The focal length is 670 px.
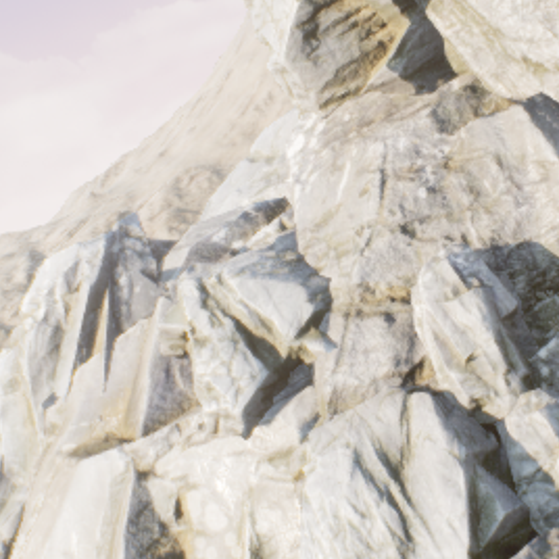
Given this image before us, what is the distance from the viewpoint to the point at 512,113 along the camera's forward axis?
1839 centimetres

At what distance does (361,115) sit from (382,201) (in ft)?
15.7

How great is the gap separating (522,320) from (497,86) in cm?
794

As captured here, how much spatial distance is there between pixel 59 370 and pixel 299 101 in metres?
13.0

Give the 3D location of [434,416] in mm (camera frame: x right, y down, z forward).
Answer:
(3749, 3161, 15730)

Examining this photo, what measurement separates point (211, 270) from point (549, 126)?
38.4 feet

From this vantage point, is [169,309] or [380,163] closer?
[380,163]

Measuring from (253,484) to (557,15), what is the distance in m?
15.2

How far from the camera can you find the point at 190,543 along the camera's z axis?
62.0 feet

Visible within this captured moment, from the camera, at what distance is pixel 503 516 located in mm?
13577

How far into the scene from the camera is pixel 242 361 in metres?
19.7

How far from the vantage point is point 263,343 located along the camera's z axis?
2010 centimetres

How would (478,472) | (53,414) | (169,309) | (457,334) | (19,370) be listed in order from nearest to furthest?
1. (478,472)
2. (457,334)
3. (169,309)
4. (53,414)
5. (19,370)

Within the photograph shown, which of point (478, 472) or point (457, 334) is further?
point (457, 334)

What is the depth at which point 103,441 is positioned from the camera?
73.7ft

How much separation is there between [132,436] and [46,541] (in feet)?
11.5

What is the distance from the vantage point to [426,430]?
15737 mm

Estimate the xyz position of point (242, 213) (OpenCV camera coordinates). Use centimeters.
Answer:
(-117, -254, 2505)

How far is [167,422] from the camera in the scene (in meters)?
21.3

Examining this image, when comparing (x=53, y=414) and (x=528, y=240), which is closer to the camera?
(x=528, y=240)

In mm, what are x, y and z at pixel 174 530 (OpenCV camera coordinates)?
(-2580, 6566, 19360)

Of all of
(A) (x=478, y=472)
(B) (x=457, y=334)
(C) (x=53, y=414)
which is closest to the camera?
(A) (x=478, y=472)

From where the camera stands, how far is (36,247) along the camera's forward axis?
55.2 meters
